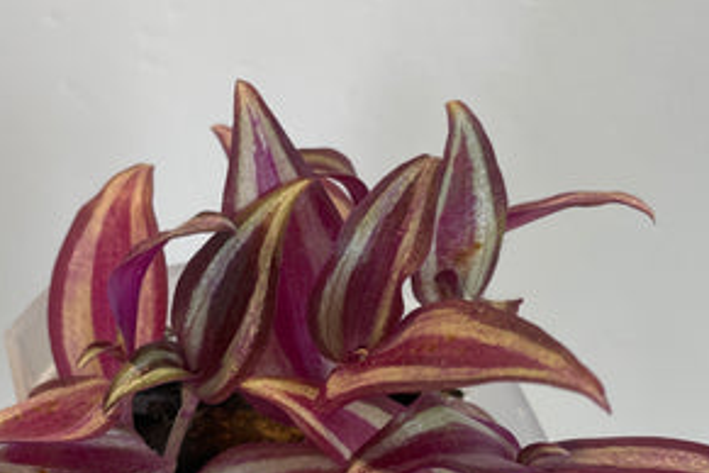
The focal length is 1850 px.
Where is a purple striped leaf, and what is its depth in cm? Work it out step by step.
Position in the image: (305, 225)
Opposite edges: (252, 86), (317, 376)
Apparent span = √((317 - 252)² + (376 - 86)²) = 297 px
Actual span ≈ 4.5 cm
Distance = focal length × actual span / apparent span = 1850 × 4.5 / 297 = 28.0 cm
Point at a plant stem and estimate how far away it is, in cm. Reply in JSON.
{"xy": [174, 452], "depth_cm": 28.9}
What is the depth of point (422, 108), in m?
0.431
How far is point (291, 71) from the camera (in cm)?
42.5
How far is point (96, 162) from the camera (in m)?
0.432
